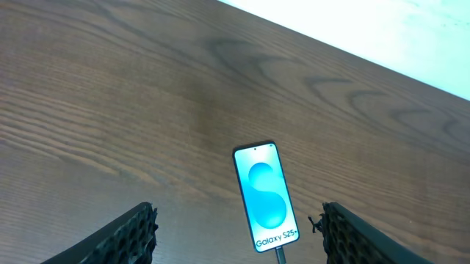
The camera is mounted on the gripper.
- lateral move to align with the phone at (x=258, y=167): right: 0.035 meters
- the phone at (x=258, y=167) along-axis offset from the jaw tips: 0.244 meters
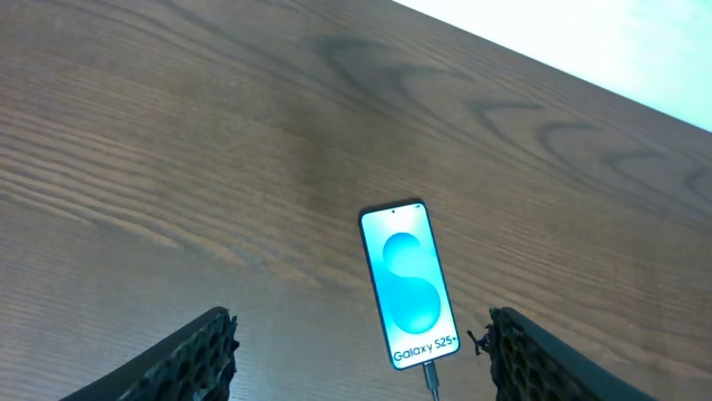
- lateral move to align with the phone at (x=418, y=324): right: 0.059 meters
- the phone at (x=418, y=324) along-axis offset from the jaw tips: 0.198 meters
